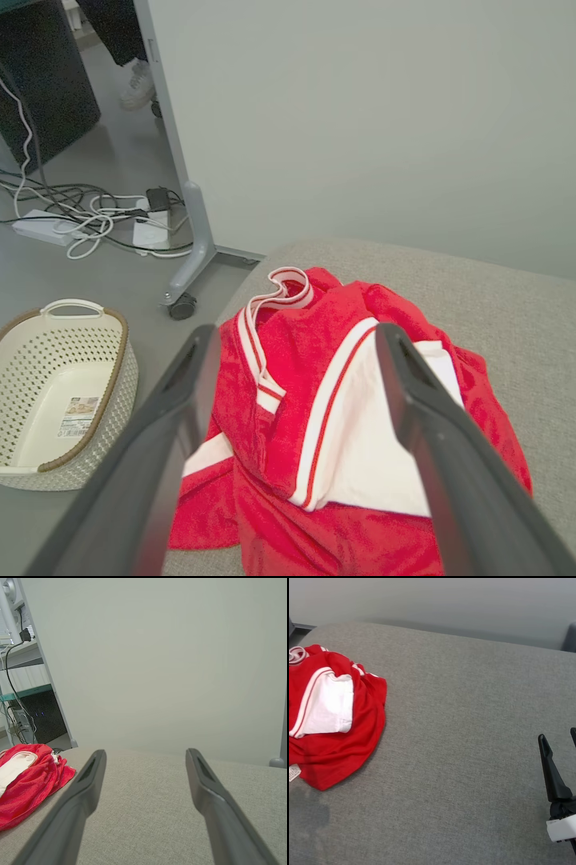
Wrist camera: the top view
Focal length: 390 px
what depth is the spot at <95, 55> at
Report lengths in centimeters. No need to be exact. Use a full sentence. The distance between the lens and the spot at <95, 55> is 221 centimeters.
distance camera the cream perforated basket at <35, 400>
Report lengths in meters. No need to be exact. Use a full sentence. The cream perforated basket at <35, 400> has a depth from the camera of 0.71 meters.
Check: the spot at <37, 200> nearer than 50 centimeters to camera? no
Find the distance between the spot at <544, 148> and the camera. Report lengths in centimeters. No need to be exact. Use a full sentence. Relative to the camera, the spot at <544, 148> sits at a depth of 53 centimeters.
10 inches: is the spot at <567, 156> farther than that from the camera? yes
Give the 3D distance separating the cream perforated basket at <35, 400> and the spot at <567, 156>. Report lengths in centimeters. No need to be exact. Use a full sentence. In the real scene, the cream perforated basket at <35, 400> and the spot at <567, 156> are separated by 93 centimeters, point to point.
